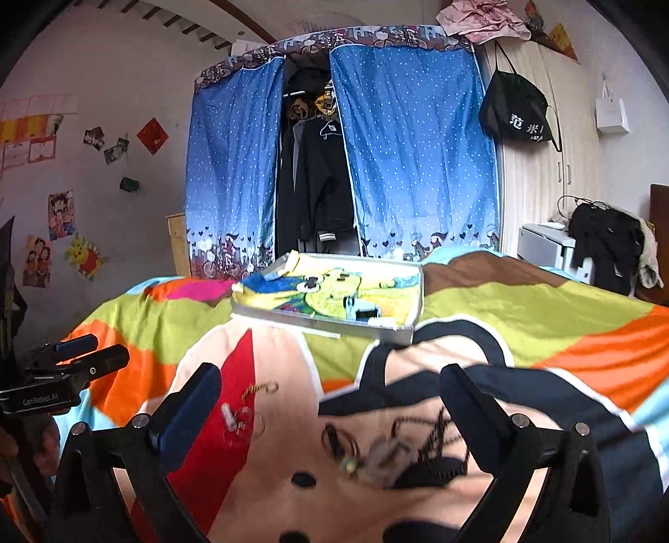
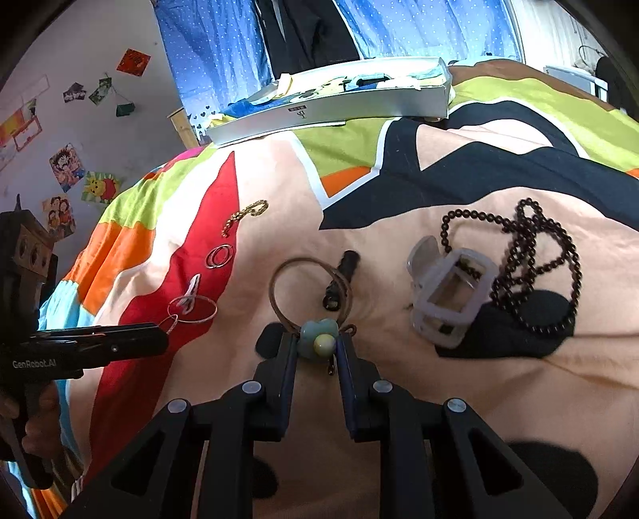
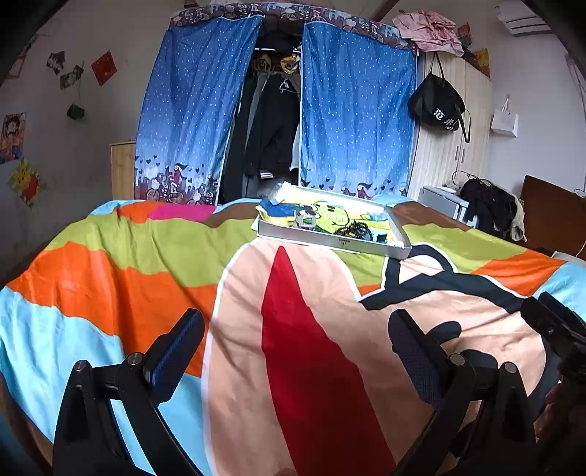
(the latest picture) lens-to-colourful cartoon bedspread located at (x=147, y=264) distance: 385 mm.
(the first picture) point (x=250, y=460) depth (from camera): 250 mm.
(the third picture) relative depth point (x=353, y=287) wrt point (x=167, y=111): -548 mm.
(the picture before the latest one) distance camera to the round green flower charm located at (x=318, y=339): 117 mm.
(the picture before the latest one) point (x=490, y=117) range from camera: 183 mm.
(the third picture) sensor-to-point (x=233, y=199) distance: 1245 mm.
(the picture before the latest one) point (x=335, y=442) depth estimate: 94 mm.
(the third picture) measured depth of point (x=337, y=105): 1031 mm.
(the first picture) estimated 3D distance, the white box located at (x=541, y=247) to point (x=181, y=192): 3057 mm.
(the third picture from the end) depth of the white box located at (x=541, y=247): 754 mm.
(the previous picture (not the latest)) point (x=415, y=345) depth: 132 mm.
